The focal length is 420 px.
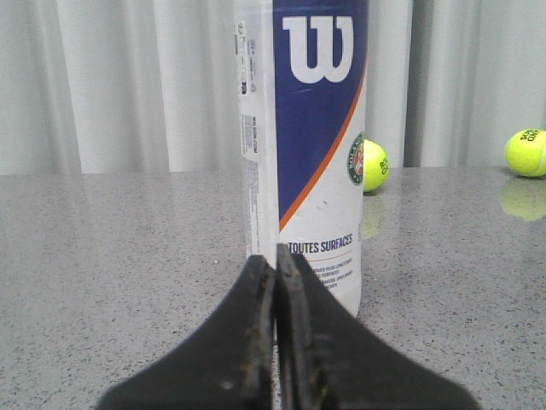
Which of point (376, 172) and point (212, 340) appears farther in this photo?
point (376, 172)

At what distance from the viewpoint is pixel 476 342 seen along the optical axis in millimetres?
259

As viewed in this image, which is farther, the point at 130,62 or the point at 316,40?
the point at 130,62

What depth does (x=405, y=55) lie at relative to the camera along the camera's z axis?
0.613 metres

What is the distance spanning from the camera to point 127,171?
27.66 inches

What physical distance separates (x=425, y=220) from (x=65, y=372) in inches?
13.99

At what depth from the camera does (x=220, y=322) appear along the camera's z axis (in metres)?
0.077

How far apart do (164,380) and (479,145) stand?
0.715m

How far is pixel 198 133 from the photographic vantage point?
2.212 ft

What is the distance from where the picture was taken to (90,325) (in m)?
0.289

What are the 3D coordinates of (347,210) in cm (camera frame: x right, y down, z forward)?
(4.2, 1.4, 23.8)

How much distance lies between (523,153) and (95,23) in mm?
630

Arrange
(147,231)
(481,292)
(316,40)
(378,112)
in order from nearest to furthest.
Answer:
(316,40) < (481,292) < (147,231) < (378,112)

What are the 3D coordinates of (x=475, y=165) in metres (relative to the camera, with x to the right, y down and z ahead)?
(0.328, -0.034, 0.685)

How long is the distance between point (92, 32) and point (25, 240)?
342mm

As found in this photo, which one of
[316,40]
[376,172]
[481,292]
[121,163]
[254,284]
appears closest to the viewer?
[254,284]

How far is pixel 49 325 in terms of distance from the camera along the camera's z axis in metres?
0.292

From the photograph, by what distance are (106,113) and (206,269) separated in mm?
410

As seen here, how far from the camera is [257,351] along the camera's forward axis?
68mm

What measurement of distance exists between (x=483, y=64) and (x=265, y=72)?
55.6 centimetres

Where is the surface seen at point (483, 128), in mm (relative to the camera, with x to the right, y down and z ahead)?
(332, -91, 668)

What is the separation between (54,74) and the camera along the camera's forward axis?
2.137 feet

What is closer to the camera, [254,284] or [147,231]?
[254,284]
